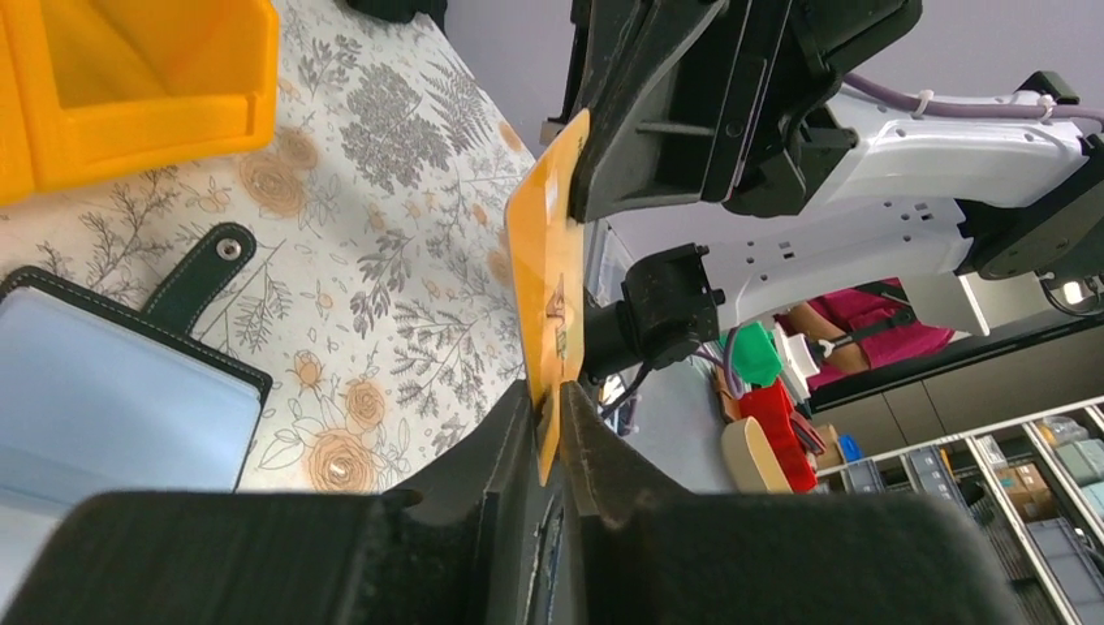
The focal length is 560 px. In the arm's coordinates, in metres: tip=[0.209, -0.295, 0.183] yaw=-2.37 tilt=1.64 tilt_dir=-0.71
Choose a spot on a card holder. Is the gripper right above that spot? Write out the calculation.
Card holder: at (132, 404)
Spot straight below the gripper: (209, 556)
Offset right in the image ≈ -0.056 m
Offset up in the image ≈ 0.036 m
Image right, in the arm's axes = (cos(yaw), sin(yaw)) = (cos(-2.37), sin(-2.37)) = (-0.717, -0.697)
Image up, in the arm's axes = (-sin(yaw), cos(yaw)) = (0.697, -0.717)
Move = offset right × image right + offset up × image up = -0.056 × (-0.717, -0.697) + 0.036 × (0.697, -0.717) = (0.065, 0.013) m
Target = tip + move = (0.209, -0.295) + (0.065, 0.013) = (0.274, -0.282) m
Distance to move = √(0.065² + 0.013²) = 0.066 m
Lined up (within 0.02 m)? 0.066 ≥ 0.02, so no
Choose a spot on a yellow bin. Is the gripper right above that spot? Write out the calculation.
Yellow bin: at (139, 77)
Spot straight below the gripper: (209, 556)
Offset right in the image ≈ -0.138 m
Offset up in the image ≈ 0.196 m
Image right, in the arm's axes = (cos(yaw), sin(yaw)) = (cos(-2.37), sin(-2.37)) = (-0.717, -0.697)
Image up, in the arm's axes = (-sin(yaw), cos(yaw)) = (0.697, -0.717)
Move = offset right × image right + offset up × image up = -0.138 × (-0.717, -0.697) + 0.196 × (0.697, -0.717) = (0.236, -0.044) m
Target = tip + move = (0.209, -0.295) + (0.236, -0.044) = (0.445, -0.339) m
Distance to move = √(0.236² + (-0.044)²) = 0.240 m
Lined up (within 0.02 m)? 0.240 ≥ 0.02, so no
